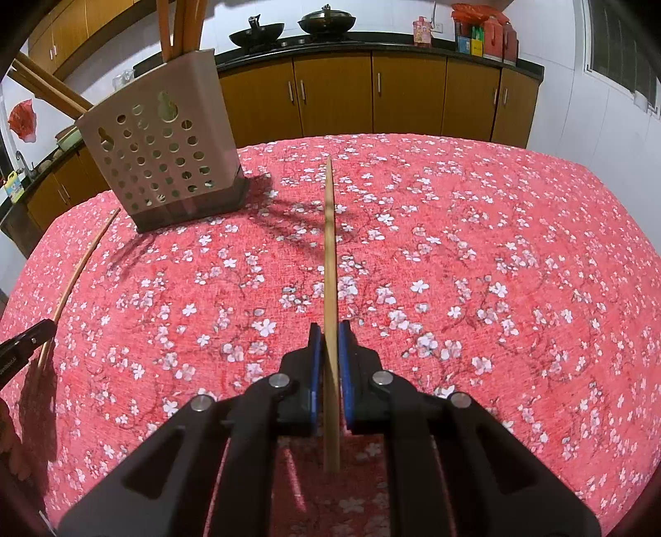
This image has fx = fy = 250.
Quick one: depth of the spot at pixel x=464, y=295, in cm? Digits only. 13.8
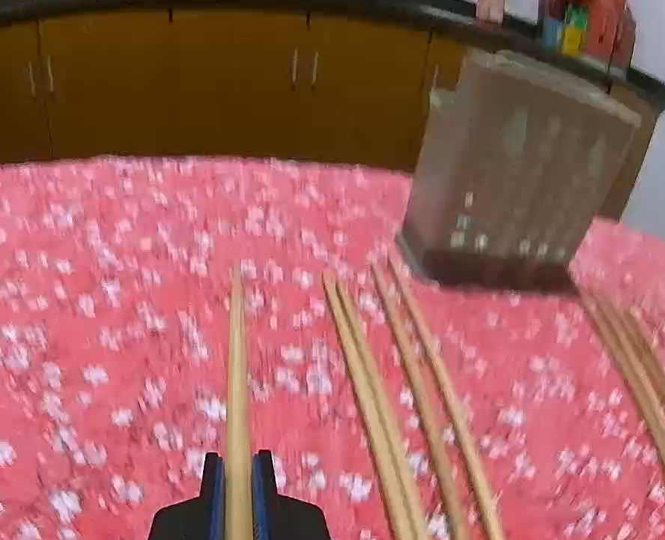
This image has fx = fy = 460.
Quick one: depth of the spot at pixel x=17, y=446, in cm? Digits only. 14.5
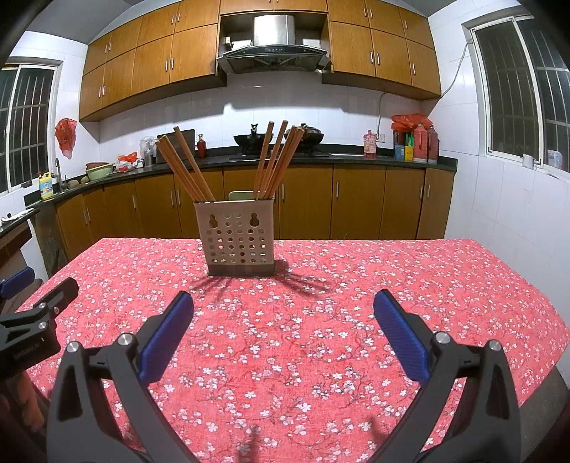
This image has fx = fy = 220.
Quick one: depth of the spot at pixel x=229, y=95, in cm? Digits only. 169.6
